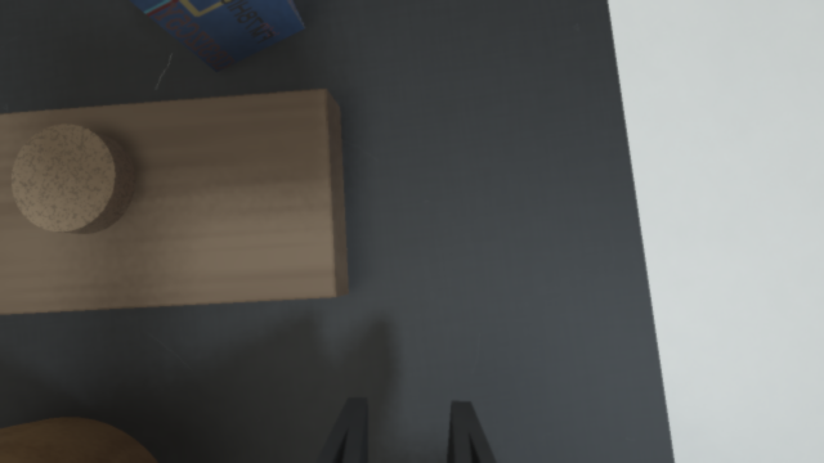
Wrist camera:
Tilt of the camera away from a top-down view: 6 degrees
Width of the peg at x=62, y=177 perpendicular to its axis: 26 mm
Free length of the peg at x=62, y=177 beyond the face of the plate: 9 mm
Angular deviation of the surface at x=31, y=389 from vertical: 90 degrees
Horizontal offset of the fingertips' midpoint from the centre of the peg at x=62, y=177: 101 mm
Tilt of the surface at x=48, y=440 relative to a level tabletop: 85 degrees
